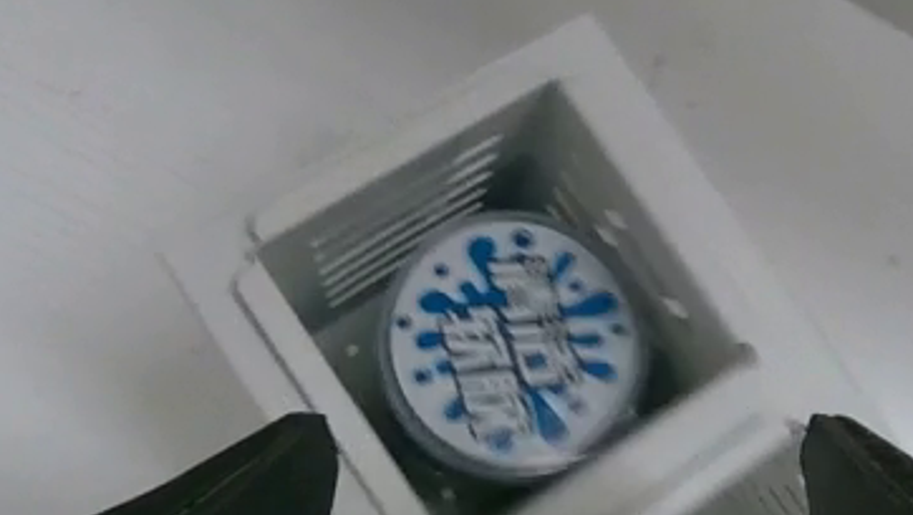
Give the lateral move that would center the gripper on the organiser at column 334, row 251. 0.054 metres to the left.
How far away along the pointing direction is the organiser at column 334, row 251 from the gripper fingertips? ~0.070 metres.
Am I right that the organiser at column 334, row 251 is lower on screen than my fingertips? No.
